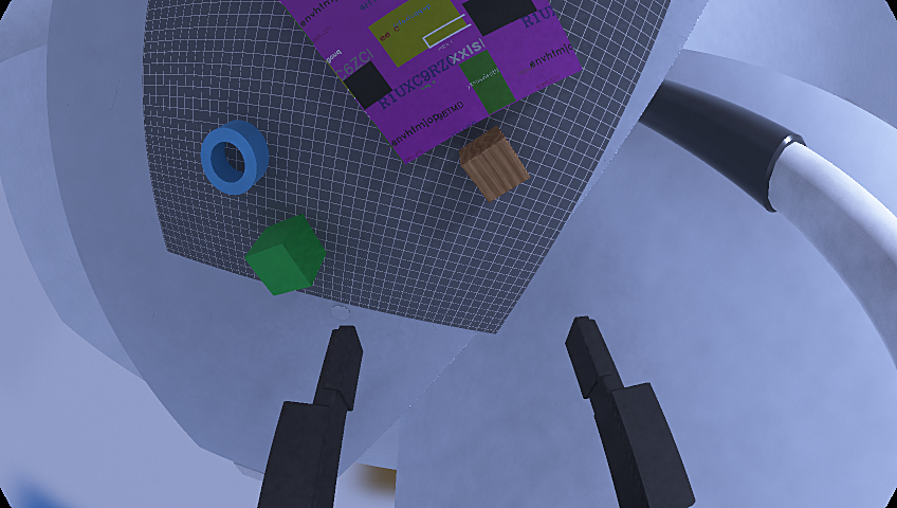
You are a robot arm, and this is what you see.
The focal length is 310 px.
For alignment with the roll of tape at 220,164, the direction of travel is left.
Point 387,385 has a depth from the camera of 38.7 centimeters.
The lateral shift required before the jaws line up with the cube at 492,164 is 1.9 centimeters right.
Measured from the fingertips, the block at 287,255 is 14.0 centimeters away.
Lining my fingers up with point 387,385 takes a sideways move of 8.5 centimeters left.
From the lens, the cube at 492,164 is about 17.6 centimeters away.
